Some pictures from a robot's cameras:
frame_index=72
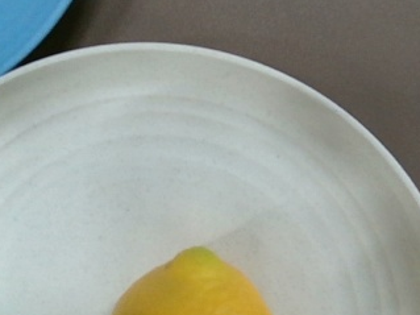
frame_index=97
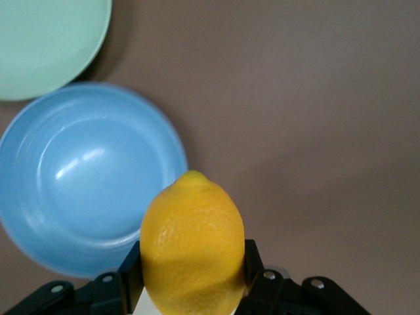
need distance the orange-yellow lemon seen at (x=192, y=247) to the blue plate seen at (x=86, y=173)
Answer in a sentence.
From the orange-yellow lemon seen at (x=192, y=247) to the blue plate seen at (x=86, y=173) it is 200 millimetres.
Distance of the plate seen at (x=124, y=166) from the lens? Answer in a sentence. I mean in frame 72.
The camera is separated from the plate seen at (x=124, y=166) by 195 millimetres.
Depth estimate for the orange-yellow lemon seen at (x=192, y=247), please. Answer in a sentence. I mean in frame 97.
The orange-yellow lemon seen at (x=192, y=247) appears at a camera distance of 132 millimetres.
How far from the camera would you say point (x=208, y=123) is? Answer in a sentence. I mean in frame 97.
The distance from the camera to point (x=208, y=123) is 290 millimetres.
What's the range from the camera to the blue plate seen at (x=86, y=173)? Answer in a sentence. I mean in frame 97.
Measured from the camera, the blue plate seen at (x=86, y=173) is 282 millimetres away.
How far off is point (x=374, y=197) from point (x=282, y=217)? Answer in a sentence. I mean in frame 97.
The segment joining point (x=282, y=217) and point (x=374, y=197) has a length of 111 millimetres.
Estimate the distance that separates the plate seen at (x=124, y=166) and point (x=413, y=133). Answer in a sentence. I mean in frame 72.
Measured in 3D, the distance from the plate seen at (x=124, y=166) to point (x=413, y=133) is 118 millimetres.
